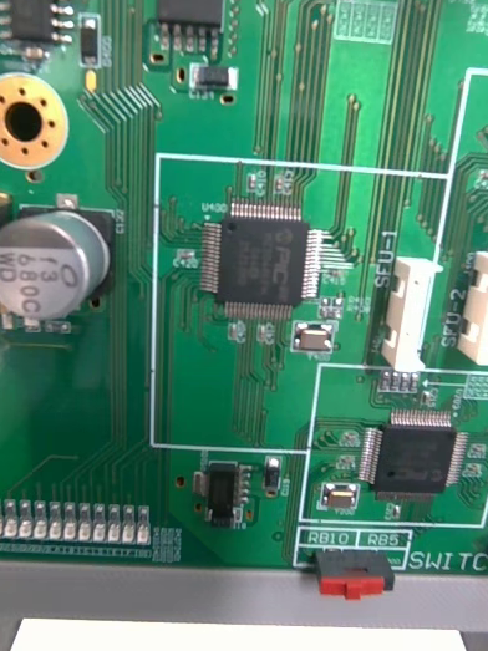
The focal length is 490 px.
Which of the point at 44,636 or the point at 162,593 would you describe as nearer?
the point at 162,593

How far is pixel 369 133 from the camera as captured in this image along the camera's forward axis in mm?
52

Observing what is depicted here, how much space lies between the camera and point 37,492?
6.5 centimetres

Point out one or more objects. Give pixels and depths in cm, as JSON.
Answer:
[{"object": "round capacitor", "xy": [46, 268], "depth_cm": 4.7}, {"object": "red switch", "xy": [355, 570], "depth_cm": 6.6}]

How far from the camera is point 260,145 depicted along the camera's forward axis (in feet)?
0.170

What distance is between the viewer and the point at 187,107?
0.166 feet

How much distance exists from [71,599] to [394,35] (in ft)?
0.275

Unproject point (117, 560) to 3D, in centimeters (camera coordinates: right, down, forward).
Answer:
(-1.8, 3.3, 7.0)

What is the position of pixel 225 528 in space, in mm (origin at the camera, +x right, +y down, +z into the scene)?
(-2, 28, 68)

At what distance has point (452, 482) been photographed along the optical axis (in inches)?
2.62

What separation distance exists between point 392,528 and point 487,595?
20 mm

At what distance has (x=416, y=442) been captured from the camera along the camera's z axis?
2.52 inches

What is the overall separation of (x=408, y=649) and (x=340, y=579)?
9.86 inches

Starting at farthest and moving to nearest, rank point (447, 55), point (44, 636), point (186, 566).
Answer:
1. point (44, 636)
2. point (186, 566)
3. point (447, 55)

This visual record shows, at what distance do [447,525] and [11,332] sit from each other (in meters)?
0.063

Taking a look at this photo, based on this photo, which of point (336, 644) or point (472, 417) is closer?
point (472, 417)

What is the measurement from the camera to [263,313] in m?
0.058

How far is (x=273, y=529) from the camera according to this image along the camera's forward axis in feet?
0.224
